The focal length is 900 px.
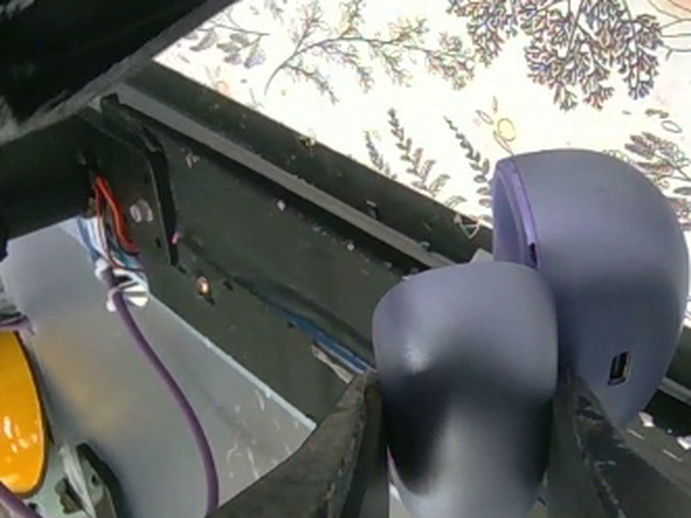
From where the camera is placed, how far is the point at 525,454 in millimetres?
126

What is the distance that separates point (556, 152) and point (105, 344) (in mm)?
619

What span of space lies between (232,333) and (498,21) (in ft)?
0.922

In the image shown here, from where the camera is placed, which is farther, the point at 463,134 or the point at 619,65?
the point at 463,134

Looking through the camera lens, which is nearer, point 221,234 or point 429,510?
point 429,510

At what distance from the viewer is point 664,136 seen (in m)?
0.233

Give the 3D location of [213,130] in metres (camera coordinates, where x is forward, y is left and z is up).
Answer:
(0.441, 0.061, 0.061)

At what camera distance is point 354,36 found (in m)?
0.325

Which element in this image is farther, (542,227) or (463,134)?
(463,134)

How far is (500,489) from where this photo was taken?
0.129 m

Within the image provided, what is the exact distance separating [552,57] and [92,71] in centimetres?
12.8

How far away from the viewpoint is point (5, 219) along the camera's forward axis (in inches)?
20.94

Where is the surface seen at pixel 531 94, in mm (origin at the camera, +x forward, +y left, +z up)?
(267, -56, 49)

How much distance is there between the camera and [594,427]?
110 mm

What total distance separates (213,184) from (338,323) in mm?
101

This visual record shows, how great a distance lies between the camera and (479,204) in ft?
0.998

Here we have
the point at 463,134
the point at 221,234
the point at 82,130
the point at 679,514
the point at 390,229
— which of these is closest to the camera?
the point at 679,514

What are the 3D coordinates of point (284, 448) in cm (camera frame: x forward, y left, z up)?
(51.4, 3.3, -10.7)

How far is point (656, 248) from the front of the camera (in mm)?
128

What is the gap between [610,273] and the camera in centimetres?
12.7

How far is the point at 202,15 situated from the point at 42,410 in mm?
825

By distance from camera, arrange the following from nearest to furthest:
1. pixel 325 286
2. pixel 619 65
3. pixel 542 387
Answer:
pixel 542 387
pixel 619 65
pixel 325 286

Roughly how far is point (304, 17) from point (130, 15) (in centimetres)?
15.8
